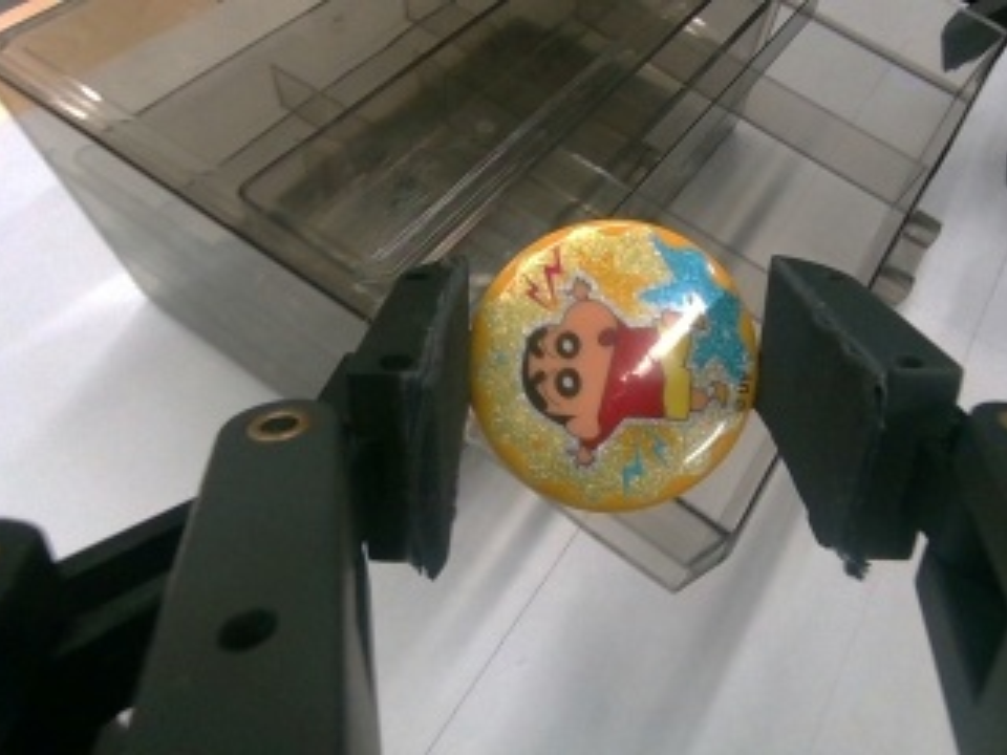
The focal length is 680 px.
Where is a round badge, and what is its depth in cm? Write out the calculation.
Position in the image: (612, 335)
Opposite edges: (615, 221), (615, 508)
Size in the image = 508 - 221 = 287 px
True size ~ 4.4 cm
Distance = focal length * true size / size in the image = 680 * 4.4 / 287 = 10.4 cm
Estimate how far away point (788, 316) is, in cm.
10.0
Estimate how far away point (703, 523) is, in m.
0.130
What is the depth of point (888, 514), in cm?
8.3
